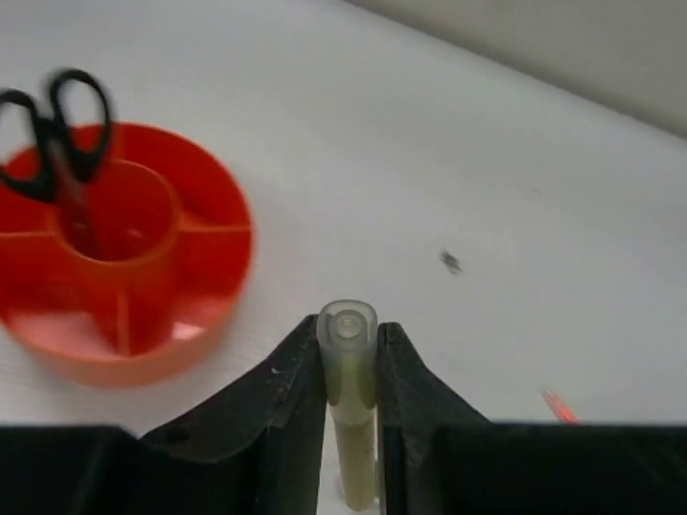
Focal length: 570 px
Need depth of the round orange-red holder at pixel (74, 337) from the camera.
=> about 37.1 cm
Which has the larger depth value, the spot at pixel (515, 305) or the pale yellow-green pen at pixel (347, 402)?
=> the spot at pixel (515, 305)
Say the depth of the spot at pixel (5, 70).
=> about 44.7 cm
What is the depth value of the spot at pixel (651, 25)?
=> about 53.8 cm
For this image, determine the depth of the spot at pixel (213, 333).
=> about 32.3 cm
